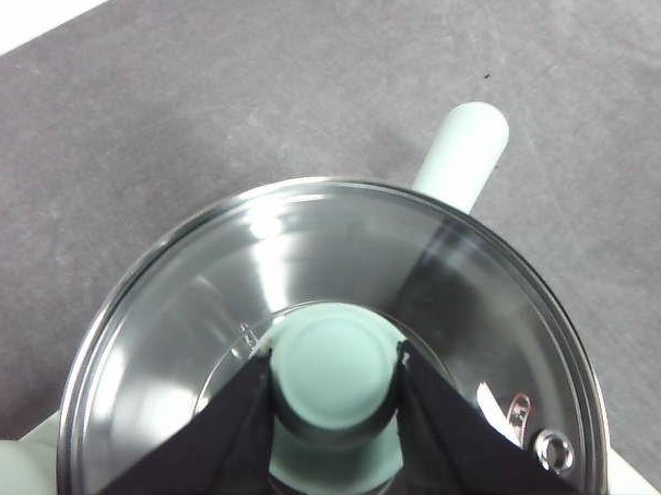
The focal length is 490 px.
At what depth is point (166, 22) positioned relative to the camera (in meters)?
0.428

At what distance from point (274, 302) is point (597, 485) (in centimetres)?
11.8

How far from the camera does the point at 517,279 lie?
0.560 feet

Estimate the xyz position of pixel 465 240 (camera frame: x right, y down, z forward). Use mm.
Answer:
(48, -2, 177)

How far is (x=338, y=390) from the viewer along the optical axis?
0.109 m

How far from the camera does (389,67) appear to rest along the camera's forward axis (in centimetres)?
40.7

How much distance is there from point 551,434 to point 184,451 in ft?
0.378

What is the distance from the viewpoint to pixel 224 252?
0.590 feet

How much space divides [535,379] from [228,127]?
0.969 ft

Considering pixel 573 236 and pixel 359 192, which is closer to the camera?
pixel 359 192

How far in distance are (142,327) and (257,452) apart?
0.085m

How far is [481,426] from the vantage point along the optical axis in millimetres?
83

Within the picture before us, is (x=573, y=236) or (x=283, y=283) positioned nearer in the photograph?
(x=283, y=283)

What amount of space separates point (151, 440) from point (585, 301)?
26.9 cm

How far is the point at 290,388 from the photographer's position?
109 millimetres

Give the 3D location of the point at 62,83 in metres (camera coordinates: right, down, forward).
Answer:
(-0.213, -0.131, 0.398)

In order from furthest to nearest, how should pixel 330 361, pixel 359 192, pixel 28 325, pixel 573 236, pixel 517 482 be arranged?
pixel 573 236
pixel 28 325
pixel 359 192
pixel 330 361
pixel 517 482

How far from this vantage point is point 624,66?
0.407 meters

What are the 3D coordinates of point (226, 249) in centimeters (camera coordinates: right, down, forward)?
(-3.8, 0.1, 18.0)

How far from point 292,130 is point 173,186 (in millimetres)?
97

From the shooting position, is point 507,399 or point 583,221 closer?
point 507,399

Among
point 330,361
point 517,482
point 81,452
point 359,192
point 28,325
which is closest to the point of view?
point 517,482

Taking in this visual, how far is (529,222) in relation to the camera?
13.50 inches
